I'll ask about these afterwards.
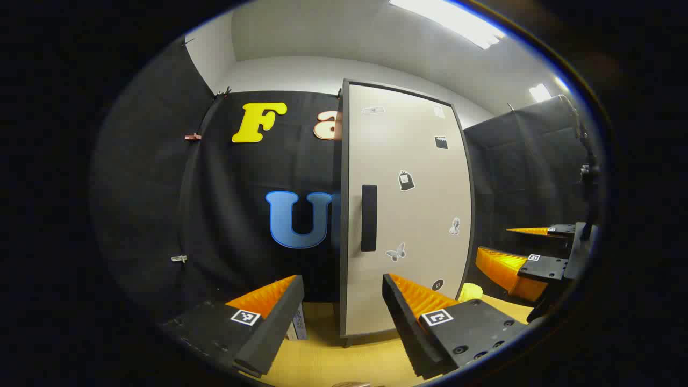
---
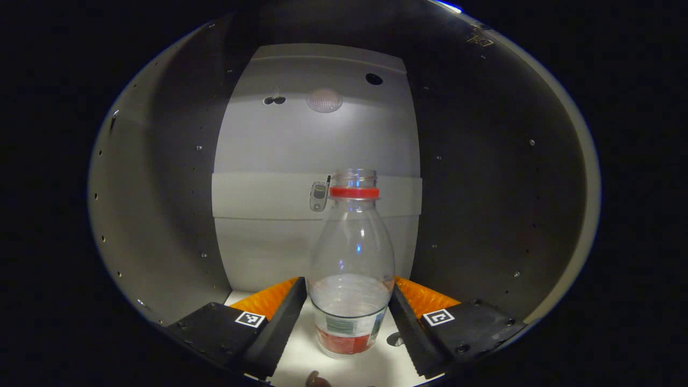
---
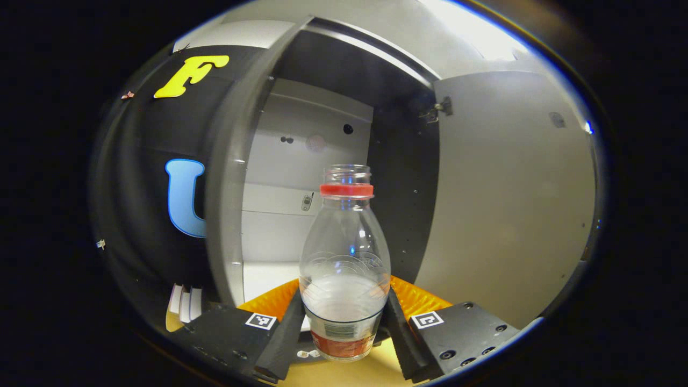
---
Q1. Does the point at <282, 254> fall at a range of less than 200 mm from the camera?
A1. No

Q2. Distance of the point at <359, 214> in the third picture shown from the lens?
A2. 96 mm

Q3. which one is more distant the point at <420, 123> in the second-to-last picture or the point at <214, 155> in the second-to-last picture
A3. The point at <420, 123> in the second-to-last picture

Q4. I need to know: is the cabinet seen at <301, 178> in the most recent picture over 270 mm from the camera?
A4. Yes

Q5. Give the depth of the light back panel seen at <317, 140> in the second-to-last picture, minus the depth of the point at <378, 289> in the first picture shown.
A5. -83 mm

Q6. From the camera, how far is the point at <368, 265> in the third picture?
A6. 88 mm

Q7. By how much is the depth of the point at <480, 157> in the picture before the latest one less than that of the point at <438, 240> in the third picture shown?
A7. 133 mm

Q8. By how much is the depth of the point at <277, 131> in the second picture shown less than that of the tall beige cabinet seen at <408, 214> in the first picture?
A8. 122 mm

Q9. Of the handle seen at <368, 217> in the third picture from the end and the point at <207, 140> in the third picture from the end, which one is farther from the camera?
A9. The point at <207, 140> in the third picture from the end

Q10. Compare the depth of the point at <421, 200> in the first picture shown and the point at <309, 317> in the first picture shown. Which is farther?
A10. The point at <309, 317> in the first picture shown

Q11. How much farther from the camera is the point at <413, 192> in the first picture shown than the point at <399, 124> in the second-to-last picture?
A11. 86 mm

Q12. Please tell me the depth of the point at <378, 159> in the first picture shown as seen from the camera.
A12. 368 mm

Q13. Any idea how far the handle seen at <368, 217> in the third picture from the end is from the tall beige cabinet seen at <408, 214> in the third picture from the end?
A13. 104 mm

